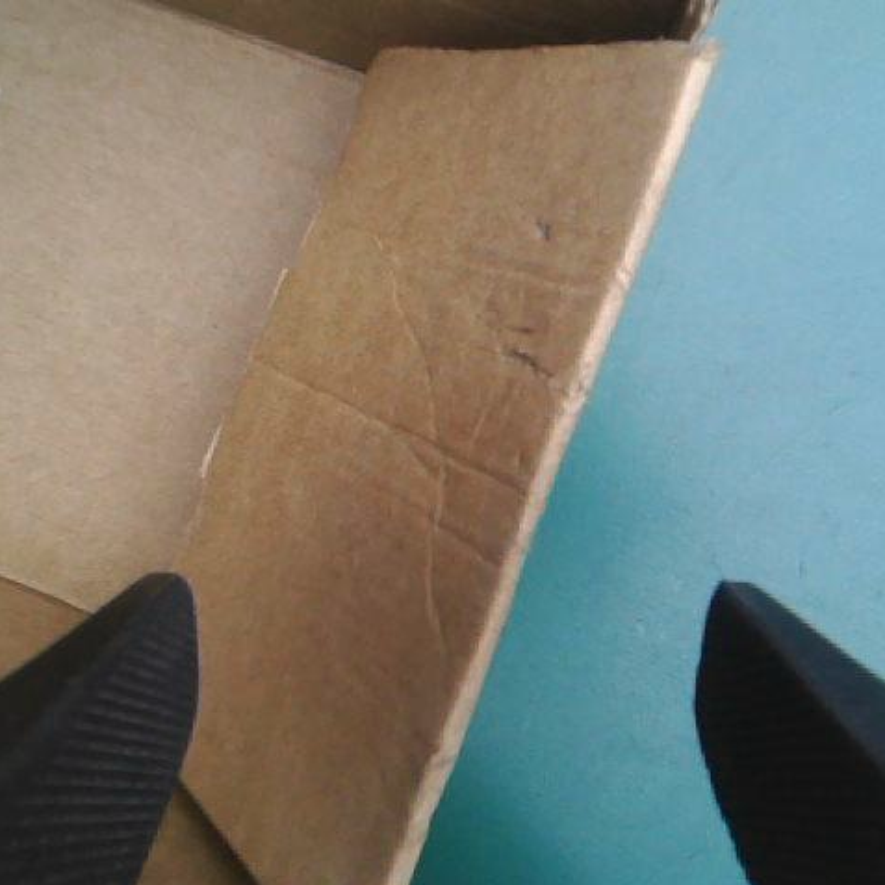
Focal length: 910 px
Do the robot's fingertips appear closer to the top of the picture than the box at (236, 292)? No.
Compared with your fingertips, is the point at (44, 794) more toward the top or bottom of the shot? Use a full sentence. The point at (44, 794) is nearer the bottom of the shot than the fingertips.
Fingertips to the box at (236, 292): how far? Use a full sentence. The Euclidean distance from the gripper fingertips to the box at (236, 292) is 6.2 inches.
